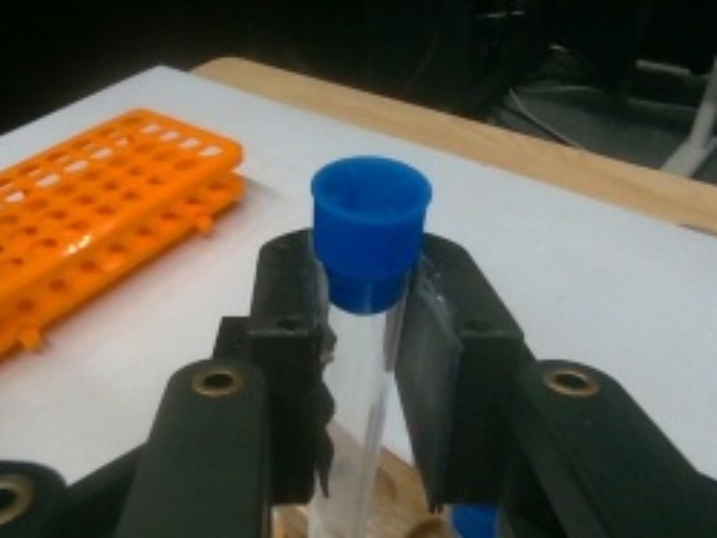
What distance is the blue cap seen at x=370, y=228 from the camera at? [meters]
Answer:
about 0.07 m
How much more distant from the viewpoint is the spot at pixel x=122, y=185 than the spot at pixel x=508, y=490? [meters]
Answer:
about 0.32 m
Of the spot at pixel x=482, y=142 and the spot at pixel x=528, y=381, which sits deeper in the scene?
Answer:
the spot at pixel x=482, y=142
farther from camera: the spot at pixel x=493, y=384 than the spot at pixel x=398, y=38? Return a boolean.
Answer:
false
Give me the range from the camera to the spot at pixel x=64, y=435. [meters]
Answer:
about 0.30 m
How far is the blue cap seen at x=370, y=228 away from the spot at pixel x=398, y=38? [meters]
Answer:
about 1.67 m
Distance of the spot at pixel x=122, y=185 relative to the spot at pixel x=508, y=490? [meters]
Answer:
about 0.38 m
